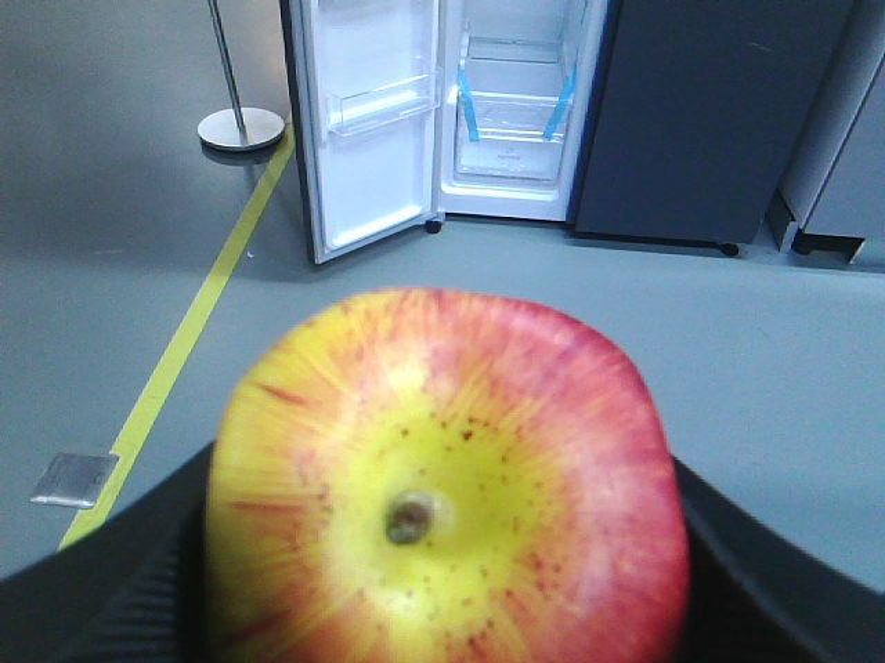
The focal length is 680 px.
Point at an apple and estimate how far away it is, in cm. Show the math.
Pixel: (444, 477)
Opposite edges: (210, 475), (674, 475)
Size in the image = 674 - 210 = 464 px
True size ≈ 6.0 cm
Distance = focal length × true size / size in the image = 680 × 6.0 / 464 = 8.8 cm
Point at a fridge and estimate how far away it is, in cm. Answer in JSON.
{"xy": [437, 109], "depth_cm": 167.3}
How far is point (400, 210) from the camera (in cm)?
181.5
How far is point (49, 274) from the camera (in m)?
1.747
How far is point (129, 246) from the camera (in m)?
1.846
